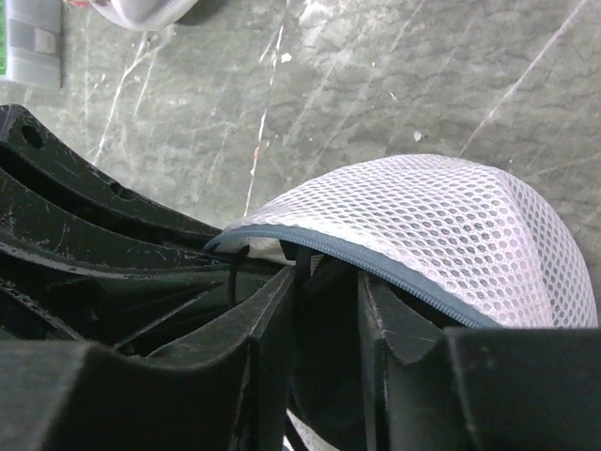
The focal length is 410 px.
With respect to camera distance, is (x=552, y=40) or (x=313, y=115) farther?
(x=313, y=115)

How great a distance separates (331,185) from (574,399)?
119 mm

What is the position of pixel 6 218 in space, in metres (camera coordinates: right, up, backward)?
(-0.076, 0.002, -0.114)

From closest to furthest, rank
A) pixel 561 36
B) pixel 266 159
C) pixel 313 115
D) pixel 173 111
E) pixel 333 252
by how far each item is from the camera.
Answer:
1. pixel 333 252
2. pixel 561 36
3. pixel 313 115
4. pixel 266 159
5. pixel 173 111

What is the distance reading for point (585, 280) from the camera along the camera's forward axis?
16.2 centimetres

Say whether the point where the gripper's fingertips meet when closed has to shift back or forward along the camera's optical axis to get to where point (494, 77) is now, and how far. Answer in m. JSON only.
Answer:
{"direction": "forward", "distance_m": 0.064}

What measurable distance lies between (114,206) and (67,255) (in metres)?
0.029

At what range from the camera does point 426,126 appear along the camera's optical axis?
0.236 m

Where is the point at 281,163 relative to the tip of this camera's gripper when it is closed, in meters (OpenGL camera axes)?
(-0.024, 0.063, -0.147)

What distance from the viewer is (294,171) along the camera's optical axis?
0.952 ft

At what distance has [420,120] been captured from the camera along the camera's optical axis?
0.238m

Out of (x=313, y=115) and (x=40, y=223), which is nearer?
(x=40, y=223)

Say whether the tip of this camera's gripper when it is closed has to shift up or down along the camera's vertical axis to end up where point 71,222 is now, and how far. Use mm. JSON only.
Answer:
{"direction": "up", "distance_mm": 19}

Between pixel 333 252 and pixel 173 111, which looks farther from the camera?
pixel 173 111

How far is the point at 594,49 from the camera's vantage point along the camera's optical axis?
0.610ft

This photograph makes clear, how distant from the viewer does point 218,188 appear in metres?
0.332

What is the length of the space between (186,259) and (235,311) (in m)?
0.063

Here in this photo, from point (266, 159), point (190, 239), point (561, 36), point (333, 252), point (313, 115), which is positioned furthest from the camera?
point (266, 159)

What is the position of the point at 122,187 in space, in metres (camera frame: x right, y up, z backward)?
(-0.065, 0.014, -0.157)

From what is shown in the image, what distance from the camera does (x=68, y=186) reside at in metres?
0.137

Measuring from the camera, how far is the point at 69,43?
42.1 cm

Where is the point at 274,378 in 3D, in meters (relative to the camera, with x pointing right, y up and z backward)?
(-0.006, -0.036, -0.097)

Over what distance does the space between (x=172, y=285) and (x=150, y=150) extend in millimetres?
240

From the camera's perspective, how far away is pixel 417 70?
0.236m

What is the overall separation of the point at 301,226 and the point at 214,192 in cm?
22.1

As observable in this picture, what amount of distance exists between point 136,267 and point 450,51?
0.651 ft

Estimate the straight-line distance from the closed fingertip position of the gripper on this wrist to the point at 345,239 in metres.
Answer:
0.034
